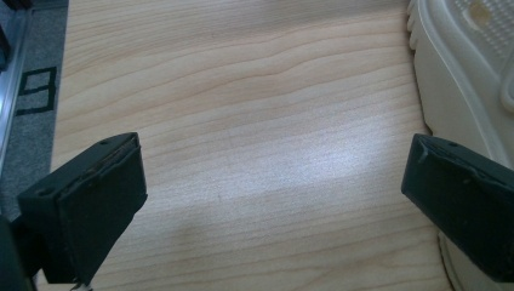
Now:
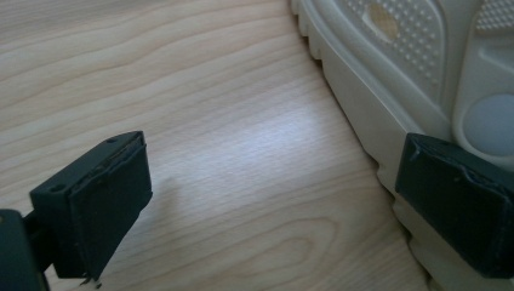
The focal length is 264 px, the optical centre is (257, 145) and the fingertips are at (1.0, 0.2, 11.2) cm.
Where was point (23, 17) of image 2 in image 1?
[195, 30]
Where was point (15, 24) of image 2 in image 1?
[189, 35]
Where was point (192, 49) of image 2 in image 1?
[329, 66]
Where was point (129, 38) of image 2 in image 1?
[276, 52]
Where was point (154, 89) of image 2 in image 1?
[298, 96]
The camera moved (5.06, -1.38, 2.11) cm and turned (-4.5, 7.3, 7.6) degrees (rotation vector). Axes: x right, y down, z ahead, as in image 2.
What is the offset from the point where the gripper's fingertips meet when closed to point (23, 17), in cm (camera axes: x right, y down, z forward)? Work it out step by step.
Same point in image 1: (195, 30)
Lens distortion: small
Corrected for the turn = (195, 30) rotated by (4.5, -7.3, -7.6) degrees = (137, 11)
Parallax in x = 137 - 23 = 114 px
Pixels from centre = 137 - 257 = -120 px
Depth = (focal length * move right - pixels from centre * move ahead) / parallax = (264 * 5.06 - (-120) * 2.11) / 114 = (1335.84 - (-253.2)) / 114 = 1589.04 / 114 = 13.9 cm
Right of the camera = (x - centre x) * depth / focal length = (23 - 257) * 13.9 / 264 = -12.3 cm
Down from the camera = (y - centre y) * depth / focal length = (17 - 145) * 13.9 / 264 = -6.7 cm
From the fingertips = (right, down, depth) - fingertips = (-12.3, -6.7, 13.9) - (1.0, 0.2, 11.2) = (-13.3, -6.9, 2.7) cm
If I closed now, would that point be between the fingertips? no
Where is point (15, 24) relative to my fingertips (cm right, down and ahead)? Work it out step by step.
Same point in image 1: (189, 35)
Lens distortion: small
Corrected for the turn = (189, 35) rotated by (4.5, -7.3, -7.6) degrees = (132, 17)
Parallax in x = 132 - 15 = 117 px
Pixels from centre = 132 - 257 = -125 px
Depth = (focal length * move right - pixels from centre * move ahead) / parallax = (264 * 5.06 - (-125) * 2.11) / 117 = (1335.84 - (-263.75)) / 117 = 1599.59 / 117 = 13.7 cm
Right of the camera = (x - centre x) * depth / focal length = (15 - 257) * 13.7 / 264 = -12.6 cm
Down from the camera = (y - centre y) * depth / focal length = (24 - 145) * 13.7 / 264 = -6.3 cm
From the fingertips = (right, down, depth) - fingertips = (-12.6, -6.3, 13.7) - (1.0, 0.2, 11.2) = (-13.6, -6.5, 2.5) cm
If I closed now, would that point be between the fingertips? no
